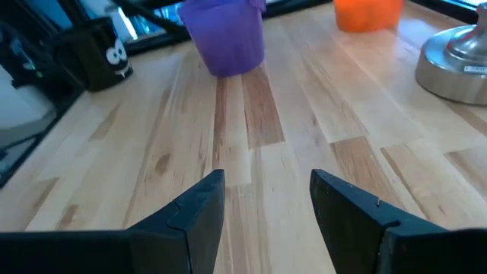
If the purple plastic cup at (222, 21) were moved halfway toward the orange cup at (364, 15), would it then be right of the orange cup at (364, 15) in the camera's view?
No.
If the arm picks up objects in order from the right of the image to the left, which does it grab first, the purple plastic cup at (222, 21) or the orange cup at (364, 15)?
The orange cup.
